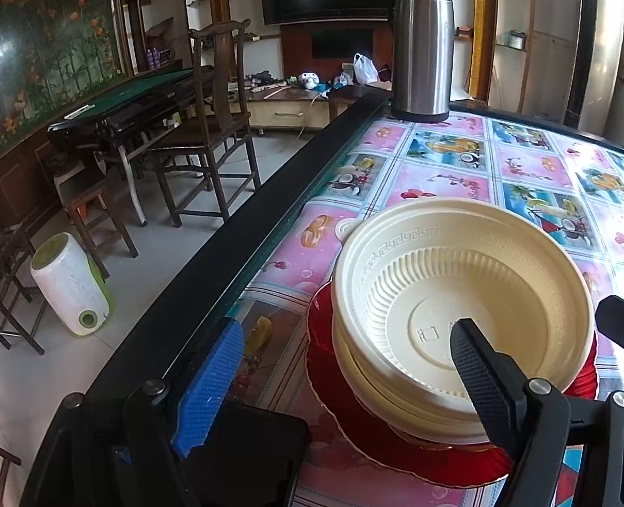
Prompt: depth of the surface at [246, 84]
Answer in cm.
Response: Around 248.1 cm.

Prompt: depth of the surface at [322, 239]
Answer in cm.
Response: Around 31.7 cm.

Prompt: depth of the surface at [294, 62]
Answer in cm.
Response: Around 234.0 cm.

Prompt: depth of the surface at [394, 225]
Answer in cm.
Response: Around 18.3 cm.

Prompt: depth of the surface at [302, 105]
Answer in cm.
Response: Around 213.5 cm.

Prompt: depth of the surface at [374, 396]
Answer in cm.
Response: Around 13.5 cm.

